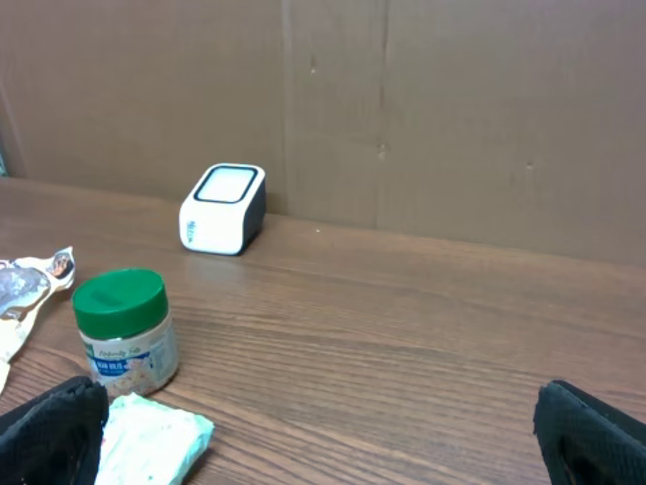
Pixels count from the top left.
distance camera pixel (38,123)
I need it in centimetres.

87.8 centimetres.

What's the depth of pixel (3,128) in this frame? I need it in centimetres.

92.9 centimetres.

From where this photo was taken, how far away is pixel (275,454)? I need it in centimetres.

29.9 centimetres.

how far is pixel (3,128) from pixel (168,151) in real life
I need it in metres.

0.454 metres.

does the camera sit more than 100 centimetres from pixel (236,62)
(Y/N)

N.

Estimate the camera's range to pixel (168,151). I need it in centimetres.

75.9 centimetres.

